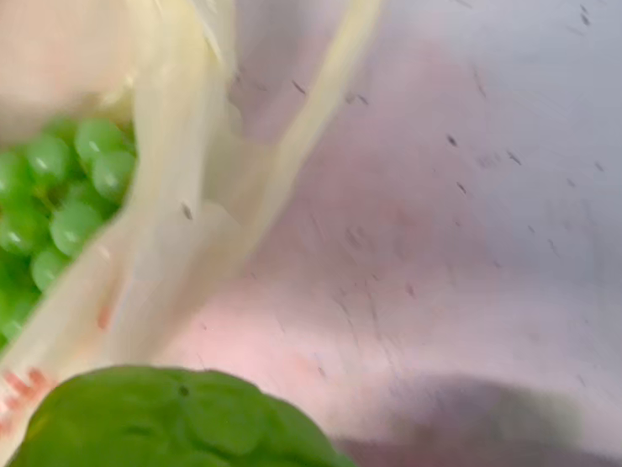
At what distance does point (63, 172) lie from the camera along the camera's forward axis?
203mm

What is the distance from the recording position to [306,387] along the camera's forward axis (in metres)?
0.249

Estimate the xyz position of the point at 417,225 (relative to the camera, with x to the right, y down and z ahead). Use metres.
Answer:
(0.043, -0.004, 0.268)

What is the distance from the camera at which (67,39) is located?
0.843 feet

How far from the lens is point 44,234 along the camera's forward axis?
0.198 metres

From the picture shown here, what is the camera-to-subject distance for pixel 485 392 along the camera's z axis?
260 millimetres

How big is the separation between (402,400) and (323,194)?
86 mm

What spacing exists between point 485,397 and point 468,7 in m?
0.165

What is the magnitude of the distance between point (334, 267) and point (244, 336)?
1.90 inches

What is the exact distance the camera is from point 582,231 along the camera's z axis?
278mm

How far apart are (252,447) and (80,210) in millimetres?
137

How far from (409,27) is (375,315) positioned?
0.129 meters

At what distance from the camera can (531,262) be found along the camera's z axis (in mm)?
272

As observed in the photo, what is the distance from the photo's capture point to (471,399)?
259mm

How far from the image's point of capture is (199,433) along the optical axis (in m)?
0.078

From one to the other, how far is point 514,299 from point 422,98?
0.090 m

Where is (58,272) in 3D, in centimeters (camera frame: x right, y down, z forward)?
(-9.1, 1.4, 19.1)

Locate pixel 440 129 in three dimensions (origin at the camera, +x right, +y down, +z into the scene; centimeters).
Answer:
(5.5, -4.5, 27.7)
